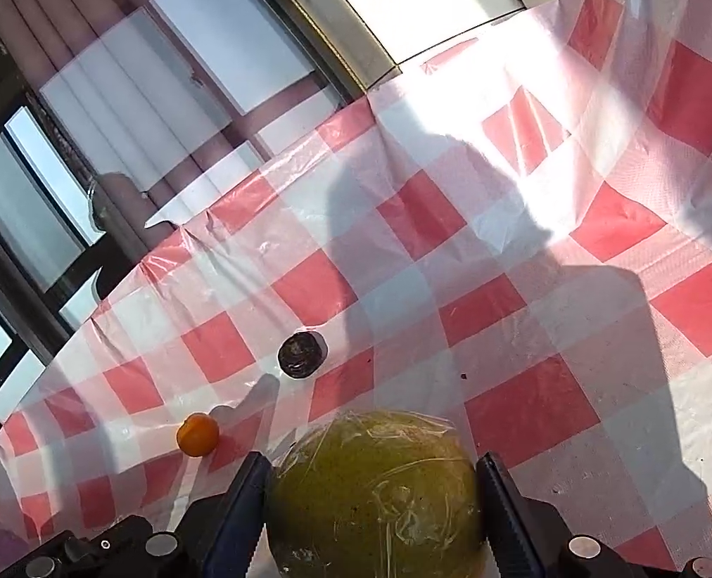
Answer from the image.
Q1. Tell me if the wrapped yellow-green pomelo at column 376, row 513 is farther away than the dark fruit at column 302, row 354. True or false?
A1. False.

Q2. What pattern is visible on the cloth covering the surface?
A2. Red and white checks

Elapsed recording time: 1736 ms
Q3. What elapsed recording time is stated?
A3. The stated elapsed recording time is 1736 ms.

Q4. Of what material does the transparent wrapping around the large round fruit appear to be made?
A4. Clear plastic film

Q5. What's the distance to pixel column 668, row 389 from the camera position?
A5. 0.140 m.

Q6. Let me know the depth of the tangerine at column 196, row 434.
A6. 0.351 m.

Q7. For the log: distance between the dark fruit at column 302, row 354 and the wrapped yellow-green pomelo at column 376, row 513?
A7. 0.272 m.

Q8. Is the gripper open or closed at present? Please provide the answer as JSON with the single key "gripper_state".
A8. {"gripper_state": "open"}

